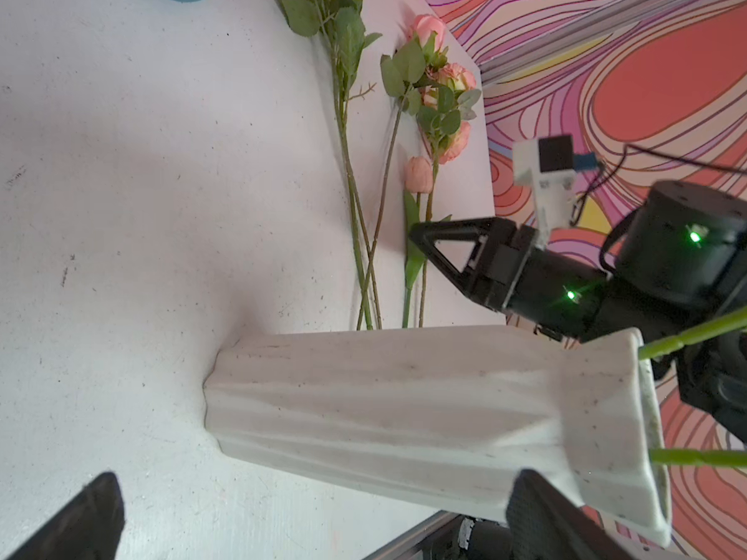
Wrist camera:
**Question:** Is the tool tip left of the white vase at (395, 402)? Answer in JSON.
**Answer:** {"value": true}

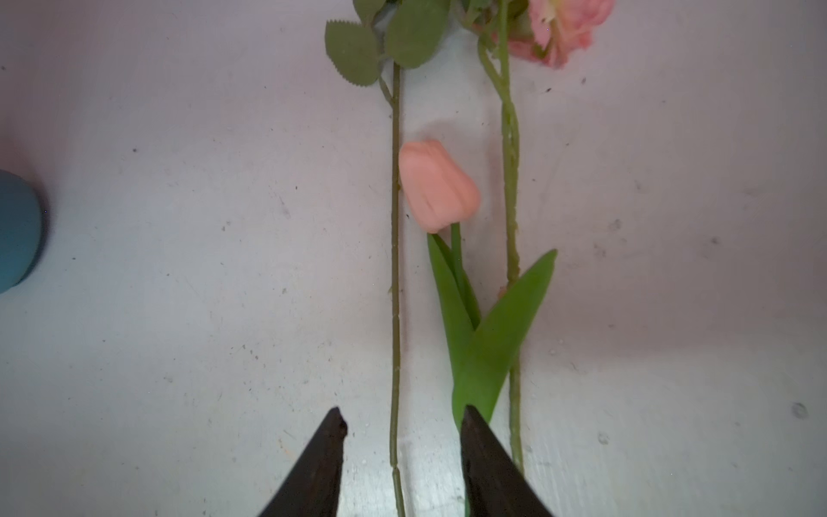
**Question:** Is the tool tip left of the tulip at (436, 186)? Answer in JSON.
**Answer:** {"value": true}

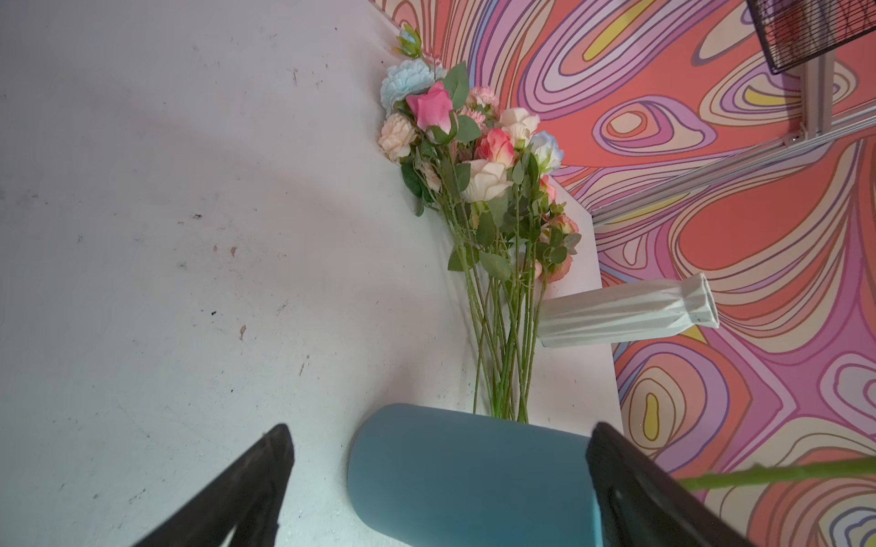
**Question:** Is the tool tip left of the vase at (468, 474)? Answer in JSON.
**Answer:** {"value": true}

